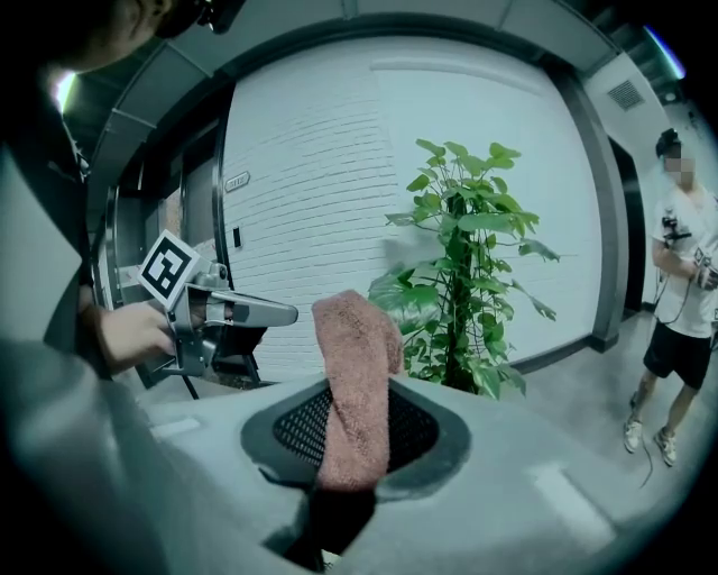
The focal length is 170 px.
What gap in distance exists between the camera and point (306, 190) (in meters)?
1.009

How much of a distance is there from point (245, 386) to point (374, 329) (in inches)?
79.82

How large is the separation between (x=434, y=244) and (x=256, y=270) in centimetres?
125.9

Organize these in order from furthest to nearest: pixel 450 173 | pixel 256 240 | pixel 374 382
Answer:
pixel 256 240 → pixel 450 173 → pixel 374 382

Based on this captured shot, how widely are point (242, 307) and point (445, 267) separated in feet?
1.920

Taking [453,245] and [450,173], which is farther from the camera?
[450,173]

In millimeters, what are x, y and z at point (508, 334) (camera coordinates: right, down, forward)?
(1149, 362, 1048)

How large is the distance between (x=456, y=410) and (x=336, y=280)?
1077 mm

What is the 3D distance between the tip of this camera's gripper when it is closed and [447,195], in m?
0.677

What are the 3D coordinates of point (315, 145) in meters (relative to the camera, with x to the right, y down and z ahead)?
(-0.306, -0.969, 0.941)

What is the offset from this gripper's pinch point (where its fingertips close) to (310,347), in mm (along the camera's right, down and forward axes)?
(-375, 403, 1112)

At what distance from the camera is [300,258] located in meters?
1.100

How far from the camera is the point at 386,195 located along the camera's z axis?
3.203 ft

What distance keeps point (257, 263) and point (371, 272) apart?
0.839 m

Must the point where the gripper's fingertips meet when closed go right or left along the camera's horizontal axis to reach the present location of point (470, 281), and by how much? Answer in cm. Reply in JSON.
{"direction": "right", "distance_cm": 45.4}

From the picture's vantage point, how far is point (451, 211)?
67.1cm

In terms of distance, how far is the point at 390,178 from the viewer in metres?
0.951

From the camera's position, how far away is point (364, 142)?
91.5 cm

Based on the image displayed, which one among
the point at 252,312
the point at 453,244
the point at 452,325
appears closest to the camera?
the point at 252,312

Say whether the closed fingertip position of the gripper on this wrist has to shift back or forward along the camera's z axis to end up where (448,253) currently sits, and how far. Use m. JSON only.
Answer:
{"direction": "forward", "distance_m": 0.494}

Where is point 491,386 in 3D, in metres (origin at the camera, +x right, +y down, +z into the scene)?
(0.488, 0.370, 0.484)

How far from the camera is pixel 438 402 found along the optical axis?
0.189 ft

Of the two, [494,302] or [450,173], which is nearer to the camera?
[494,302]

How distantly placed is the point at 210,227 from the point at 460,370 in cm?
222.9

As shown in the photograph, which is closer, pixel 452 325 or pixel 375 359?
pixel 375 359

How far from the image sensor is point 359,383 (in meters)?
0.071

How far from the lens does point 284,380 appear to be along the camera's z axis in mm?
1310
